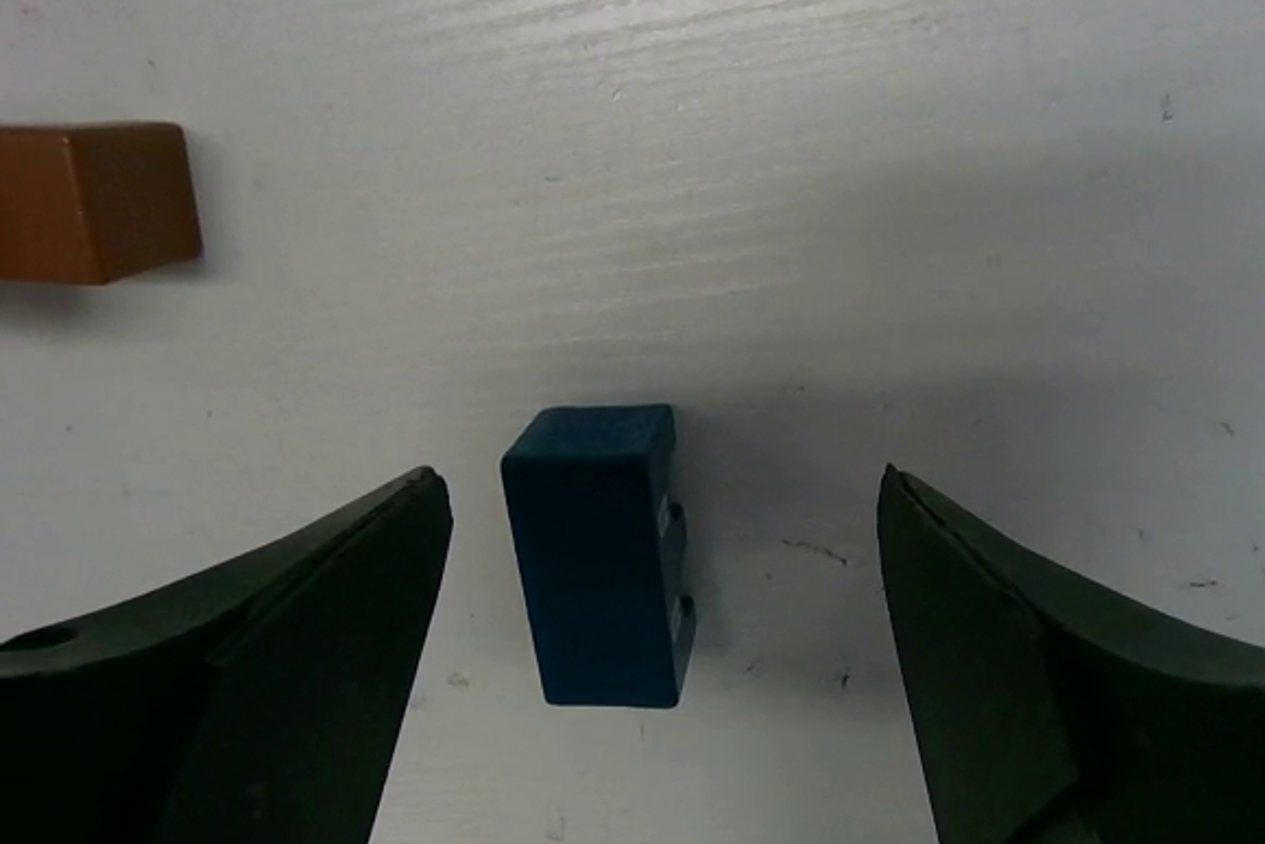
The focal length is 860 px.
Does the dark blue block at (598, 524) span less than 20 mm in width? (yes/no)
No.
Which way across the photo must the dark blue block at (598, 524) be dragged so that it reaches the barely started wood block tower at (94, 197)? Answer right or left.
Left.
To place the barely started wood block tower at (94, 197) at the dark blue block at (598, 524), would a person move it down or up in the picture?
Down.
